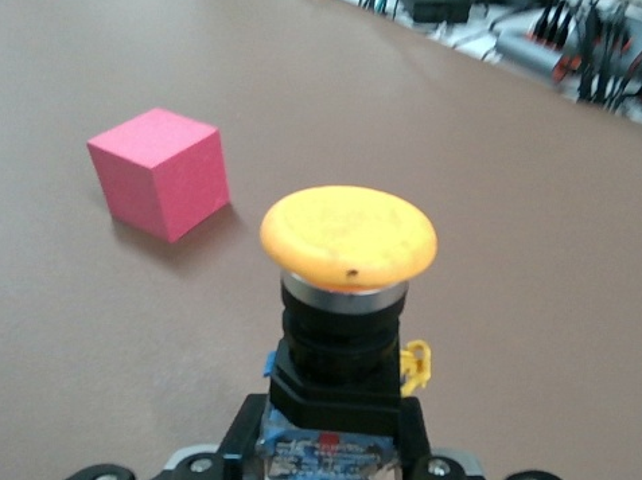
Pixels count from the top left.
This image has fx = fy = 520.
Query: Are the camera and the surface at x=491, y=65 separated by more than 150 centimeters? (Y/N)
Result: N
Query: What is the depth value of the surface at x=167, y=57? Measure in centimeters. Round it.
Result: 62 centimeters
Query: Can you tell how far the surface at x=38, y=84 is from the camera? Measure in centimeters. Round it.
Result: 56 centimeters
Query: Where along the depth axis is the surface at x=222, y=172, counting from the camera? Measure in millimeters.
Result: 371 millimeters
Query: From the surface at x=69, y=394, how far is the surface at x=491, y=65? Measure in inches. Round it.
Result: 21 inches
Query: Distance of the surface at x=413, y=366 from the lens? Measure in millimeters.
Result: 140 millimeters
